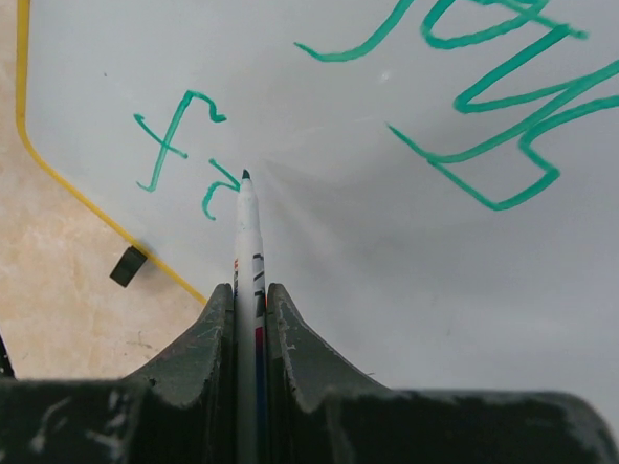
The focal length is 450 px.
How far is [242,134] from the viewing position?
18.4 centimetres

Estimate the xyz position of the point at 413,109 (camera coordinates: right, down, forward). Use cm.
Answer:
(3.3, -3.9, 14.8)

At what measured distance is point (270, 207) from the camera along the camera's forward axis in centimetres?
20.1

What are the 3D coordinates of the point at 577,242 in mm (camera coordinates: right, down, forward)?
(86, 3, 154)

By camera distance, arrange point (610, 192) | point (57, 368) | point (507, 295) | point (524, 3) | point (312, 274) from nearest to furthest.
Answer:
point (524, 3) → point (610, 192) → point (507, 295) → point (312, 274) → point (57, 368)

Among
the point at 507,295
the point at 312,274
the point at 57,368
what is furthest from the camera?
the point at 57,368

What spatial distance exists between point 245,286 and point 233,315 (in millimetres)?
24

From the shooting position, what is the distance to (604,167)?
136 mm

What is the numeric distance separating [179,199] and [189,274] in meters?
0.062

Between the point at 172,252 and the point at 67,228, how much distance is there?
3.52 inches

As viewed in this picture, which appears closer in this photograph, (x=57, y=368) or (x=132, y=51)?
(x=132, y=51)

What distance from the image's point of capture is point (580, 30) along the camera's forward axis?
0.118 m

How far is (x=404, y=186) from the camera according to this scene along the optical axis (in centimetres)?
16.8

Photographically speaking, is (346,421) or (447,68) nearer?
(346,421)

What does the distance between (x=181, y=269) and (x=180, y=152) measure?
0.091 metres

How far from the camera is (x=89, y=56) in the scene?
192 mm

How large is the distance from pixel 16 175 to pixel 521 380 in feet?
1.047

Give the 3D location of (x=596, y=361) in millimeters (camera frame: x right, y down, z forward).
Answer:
(108, 49, 181)

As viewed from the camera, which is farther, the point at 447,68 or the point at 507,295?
the point at 507,295

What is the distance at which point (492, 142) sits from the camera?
14.5 cm

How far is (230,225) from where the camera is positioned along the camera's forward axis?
0.224 metres

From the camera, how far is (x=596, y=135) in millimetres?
132

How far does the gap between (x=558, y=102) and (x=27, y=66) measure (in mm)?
232
